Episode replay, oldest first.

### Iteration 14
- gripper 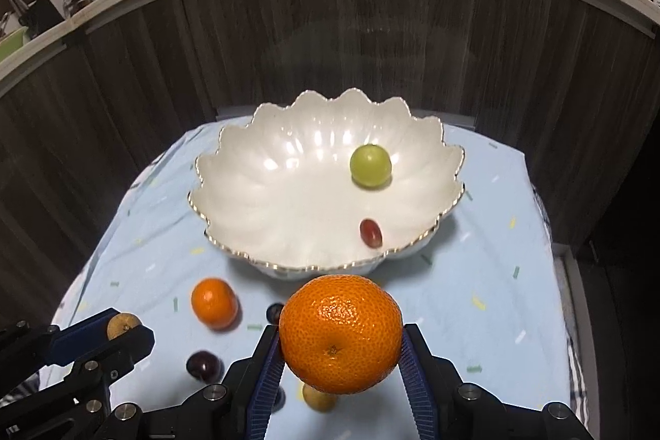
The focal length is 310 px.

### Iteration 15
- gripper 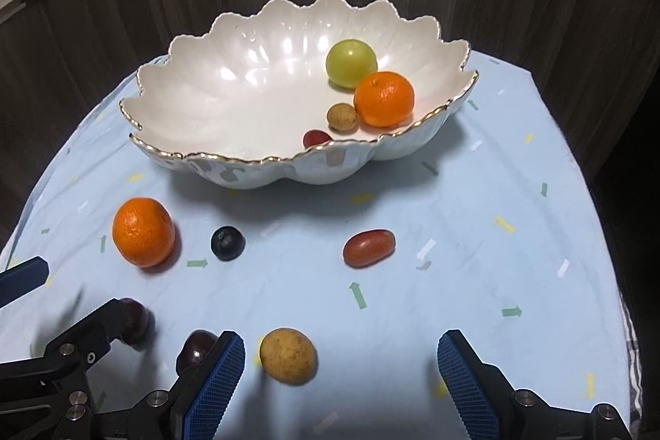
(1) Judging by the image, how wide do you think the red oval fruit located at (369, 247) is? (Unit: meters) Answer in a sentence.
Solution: I'd estimate 0.019 meters.
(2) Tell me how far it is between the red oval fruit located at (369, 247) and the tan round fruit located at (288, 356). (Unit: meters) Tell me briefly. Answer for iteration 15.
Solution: About 0.074 meters.
